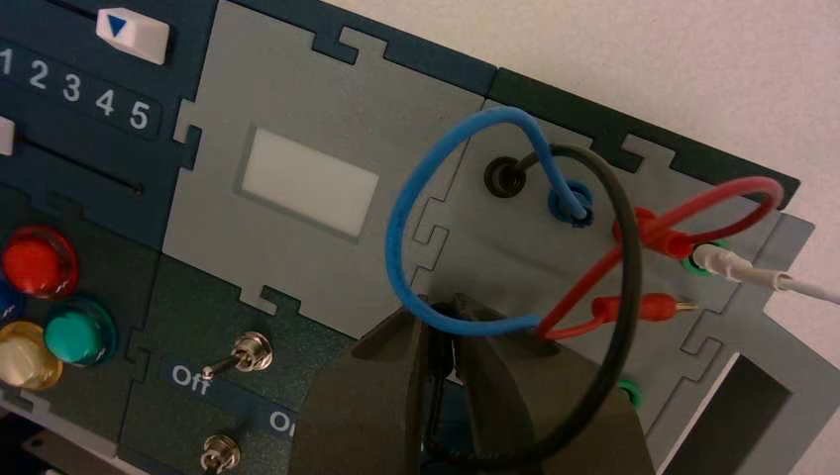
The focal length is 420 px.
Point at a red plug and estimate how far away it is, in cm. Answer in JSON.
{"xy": [672, 244], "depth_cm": 11.1}
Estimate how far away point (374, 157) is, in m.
0.146
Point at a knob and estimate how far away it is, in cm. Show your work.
Pixel: (39, 254)
Edge pixels: (40, 226), (40, 297)
Apparent size = 297 - 226 = 71 px
Real size: about 2.9 cm
Depth = focal length * real size / apparent size = 420 * 2.9 / 71 = 17.2 cm
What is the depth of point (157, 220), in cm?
16.4
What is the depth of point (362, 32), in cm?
13.8
